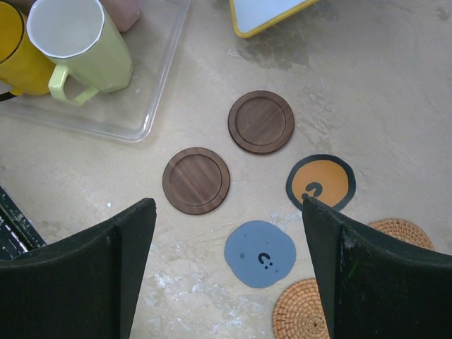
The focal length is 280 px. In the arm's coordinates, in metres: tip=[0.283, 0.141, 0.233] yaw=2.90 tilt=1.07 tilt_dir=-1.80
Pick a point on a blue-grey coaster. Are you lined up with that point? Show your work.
Blue-grey coaster: pixel (259, 252)
Spot straight below the gripper: (236, 213)
Error right in the image ≈ 0.030 m
Error up in the image ≈ -0.050 m
Image right, in the arm's axes = (cos(yaw), sin(yaw)) = (cos(2.90), sin(2.90)) = (-0.971, 0.239)
Image up, in the arm's axes = (-sin(yaw), cos(yaw)) = (-0.239, -0.971)
Move = error right * image right + error up * image up = 0.030 * (-0.971, 0.239) + (-0.050) * (-0.239, -0.971) = (-0.017, 0.056) m
Goal = tip + move = (0.283, 0.141) + (-0.017, 0.056) = (0.266, 0.197) m
Distance to move = sqrt((-0.017)^2 + 0.056^2) = 0.059 m
Lined up (within 0.02 m)? 0.059 >= 0.02, so no
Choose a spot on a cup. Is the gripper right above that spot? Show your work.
Cup: pixel (74, 32)
Spot straight below the gripper: (236, 213)
Error right in the image ≈ -0.191 m
Error up in the image ≈ 0.215 m
Image right, in the arm's axes = (cos(yaw), sin(yaw)) = (cos(2.90), sin(2.90)) = (-0.971, 0.239)
Image up, in the arm's axes = (-sin(yaw), cos(yaw)) = (-0.239, -0.971)
Move = error right * image right + error up * image up = -0.191 * (-0.971, 0.239) + 0.215 * (-0.239, -0.971) = (0.134, -0.254) m
Goal = tip + move = (0.283, 0.141) + (0.134, -0.254) = (0.417, -0.113) m
Distance to move = sqrt(0.134^2 + (-0.254)^2) = 0.287 m
Lined up (within 0.02 m)? 0.287 >= 0.02, so no
